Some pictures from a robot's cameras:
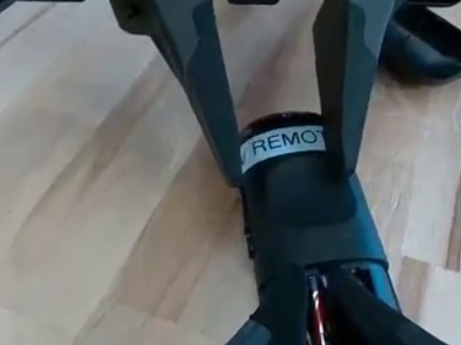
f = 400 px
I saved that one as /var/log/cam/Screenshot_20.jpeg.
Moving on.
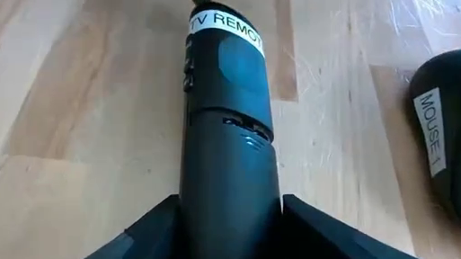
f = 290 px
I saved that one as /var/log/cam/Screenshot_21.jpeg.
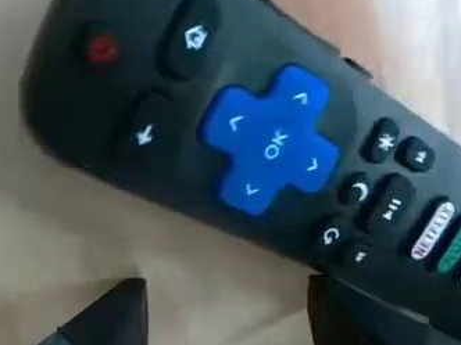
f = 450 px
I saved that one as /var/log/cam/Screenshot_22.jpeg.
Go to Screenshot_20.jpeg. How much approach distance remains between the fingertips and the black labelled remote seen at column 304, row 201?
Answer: 0.7 in.
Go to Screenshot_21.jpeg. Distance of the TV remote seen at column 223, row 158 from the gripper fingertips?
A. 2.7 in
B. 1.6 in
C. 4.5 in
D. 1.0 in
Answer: D
